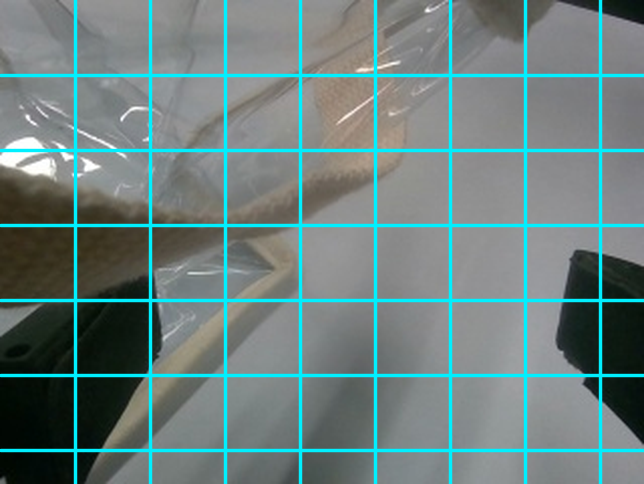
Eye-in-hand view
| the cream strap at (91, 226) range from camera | 4.0 centimetres. |
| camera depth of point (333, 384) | 15.5 centimetres. |
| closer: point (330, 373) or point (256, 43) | Point (330, 373). |
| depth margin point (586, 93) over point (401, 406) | 19.4 centimetres. |
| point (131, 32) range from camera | 32.0 centimetres. |
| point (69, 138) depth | 23.1 centimetres. |
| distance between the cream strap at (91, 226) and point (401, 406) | 13.6 centimetres. |
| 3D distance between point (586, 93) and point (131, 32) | 35.4 centimetres. |
